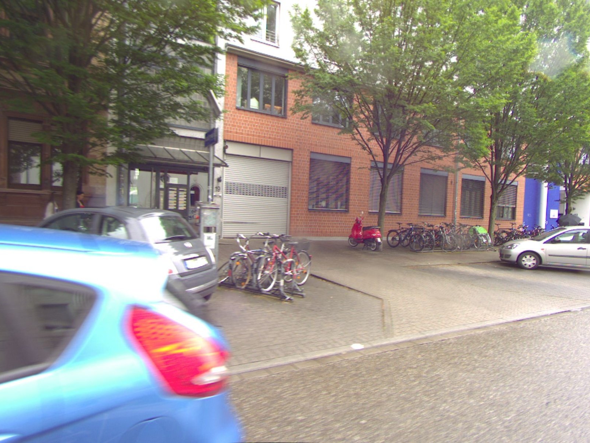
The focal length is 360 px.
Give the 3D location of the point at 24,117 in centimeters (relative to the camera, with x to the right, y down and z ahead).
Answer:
(-838, -310, 1083)

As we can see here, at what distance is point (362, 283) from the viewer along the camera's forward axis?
7994 millimetres

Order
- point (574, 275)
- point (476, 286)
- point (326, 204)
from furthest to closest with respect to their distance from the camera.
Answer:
point (326, 204) → point (574, 275) → point (476, 286)

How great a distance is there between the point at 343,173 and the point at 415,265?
24.3ft

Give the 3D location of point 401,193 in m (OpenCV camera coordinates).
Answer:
(5.59, -1.41, 19.54)

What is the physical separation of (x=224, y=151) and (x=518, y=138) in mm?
11674

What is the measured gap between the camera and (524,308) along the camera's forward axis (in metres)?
6.92

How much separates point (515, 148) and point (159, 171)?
49.1 feet

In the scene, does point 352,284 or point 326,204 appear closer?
point 352,284

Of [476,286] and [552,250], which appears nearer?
[476,286]

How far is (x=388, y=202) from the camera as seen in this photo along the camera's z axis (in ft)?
63.1

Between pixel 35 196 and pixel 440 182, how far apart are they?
1951 cm

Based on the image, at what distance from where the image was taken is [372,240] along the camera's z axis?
13.4m

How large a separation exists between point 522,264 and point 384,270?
5.81m

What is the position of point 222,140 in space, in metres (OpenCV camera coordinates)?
(-2.87, -3.05, 14.21)

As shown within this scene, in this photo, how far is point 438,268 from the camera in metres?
11.1

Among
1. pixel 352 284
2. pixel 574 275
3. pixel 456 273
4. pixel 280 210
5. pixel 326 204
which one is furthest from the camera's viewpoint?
pixel 326 204

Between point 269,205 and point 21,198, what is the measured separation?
8697 mm

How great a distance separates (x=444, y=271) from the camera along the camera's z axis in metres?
10.5

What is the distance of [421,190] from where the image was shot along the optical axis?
20.5m

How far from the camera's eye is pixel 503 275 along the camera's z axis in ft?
34.8

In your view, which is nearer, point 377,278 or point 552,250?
point 377,278

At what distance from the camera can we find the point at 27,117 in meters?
10.8
